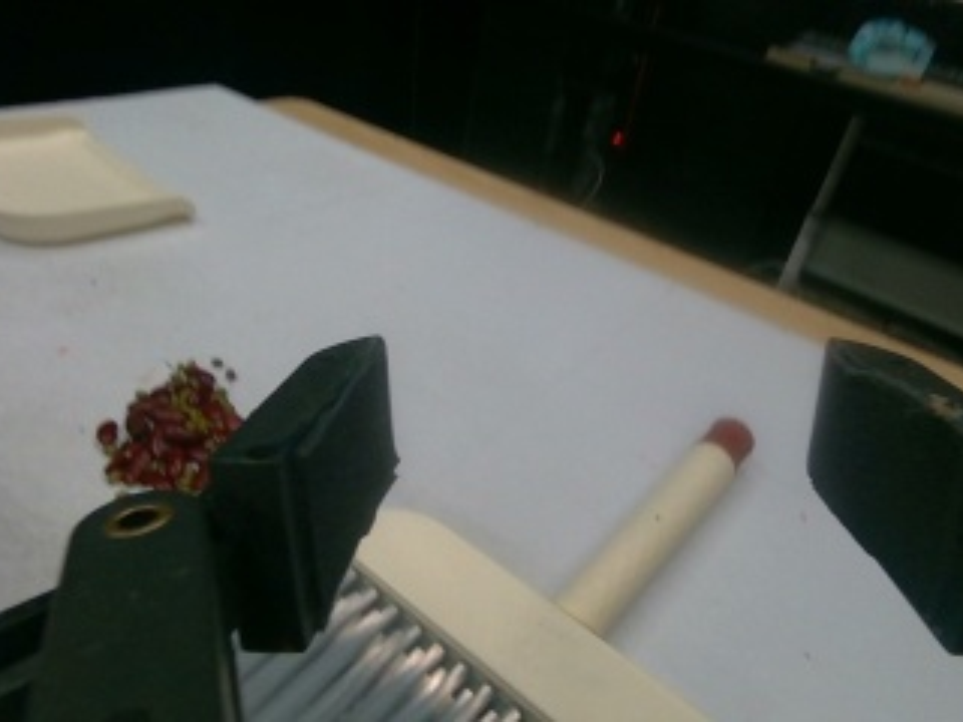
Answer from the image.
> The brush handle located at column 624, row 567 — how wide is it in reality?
about 21 mm
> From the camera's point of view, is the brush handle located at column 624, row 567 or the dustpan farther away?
the dustpan
